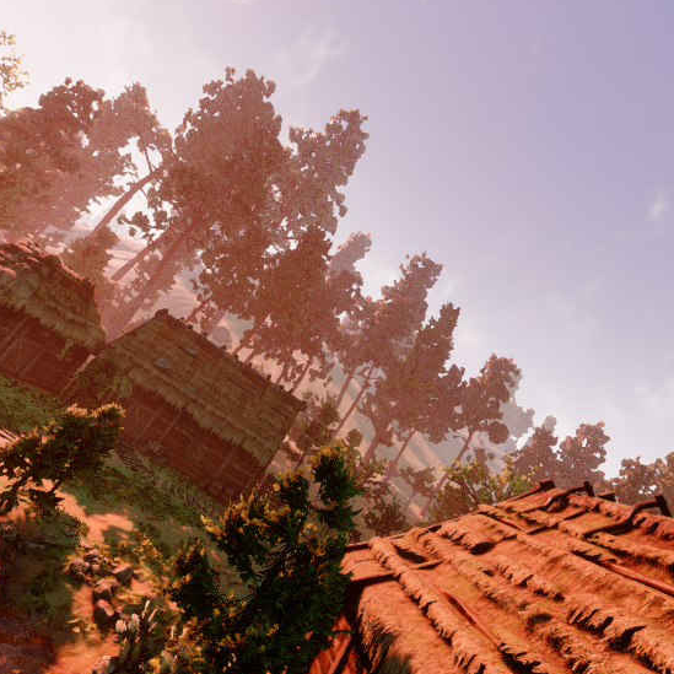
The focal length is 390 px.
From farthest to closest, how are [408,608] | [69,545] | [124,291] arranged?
1. [124,291]
2. [69,545]
3. [408,608]

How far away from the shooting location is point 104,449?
12.5 m

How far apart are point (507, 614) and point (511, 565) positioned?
1.36 m

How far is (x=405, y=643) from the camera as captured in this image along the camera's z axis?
226 inches

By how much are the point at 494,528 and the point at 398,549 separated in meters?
2.30

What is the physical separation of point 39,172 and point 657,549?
202 feet

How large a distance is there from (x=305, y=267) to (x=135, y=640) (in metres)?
49.2

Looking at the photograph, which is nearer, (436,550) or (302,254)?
(436,550)

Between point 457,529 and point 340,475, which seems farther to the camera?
point 457,529

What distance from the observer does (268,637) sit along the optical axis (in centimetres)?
636

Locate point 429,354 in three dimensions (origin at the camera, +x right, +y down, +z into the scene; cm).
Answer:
(1520, 292, 6450)

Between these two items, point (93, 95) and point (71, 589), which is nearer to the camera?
point (71, 589)

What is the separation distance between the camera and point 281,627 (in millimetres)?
5929

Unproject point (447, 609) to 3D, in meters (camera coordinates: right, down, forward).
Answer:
(1.77, 4.36, 6.13)

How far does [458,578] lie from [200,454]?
2003 cm

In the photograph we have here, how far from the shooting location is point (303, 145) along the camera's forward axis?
7629 centimetres

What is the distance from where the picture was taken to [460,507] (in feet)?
148

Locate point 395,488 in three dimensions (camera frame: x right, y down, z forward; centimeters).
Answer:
(1073, 2747, 7034)

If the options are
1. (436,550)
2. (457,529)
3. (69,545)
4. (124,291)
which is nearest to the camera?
(436,550)

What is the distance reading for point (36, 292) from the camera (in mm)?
20476

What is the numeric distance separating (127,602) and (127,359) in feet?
55.3

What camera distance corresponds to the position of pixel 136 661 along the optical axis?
28.2ft

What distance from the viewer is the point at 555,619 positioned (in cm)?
529
